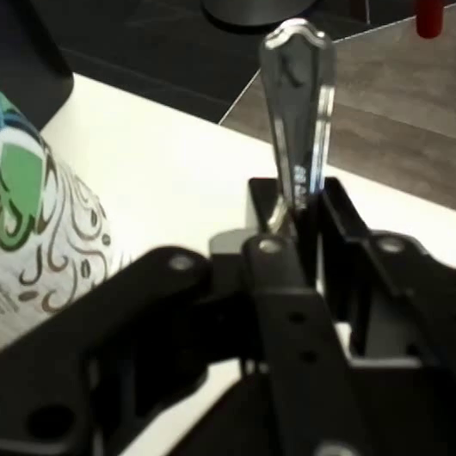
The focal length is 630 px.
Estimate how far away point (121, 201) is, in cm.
31.6
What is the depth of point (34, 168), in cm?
22.3
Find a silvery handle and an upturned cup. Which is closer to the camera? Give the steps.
Silvery handle: pixel (298, 87), depth ~ 16.1 cm
Upturned cup: pixel (0, 181), depth ~ 20.7 cm
Comparison: 16.1 < 20.7
Closer to the camera: silvery handle
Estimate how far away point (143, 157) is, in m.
0.331
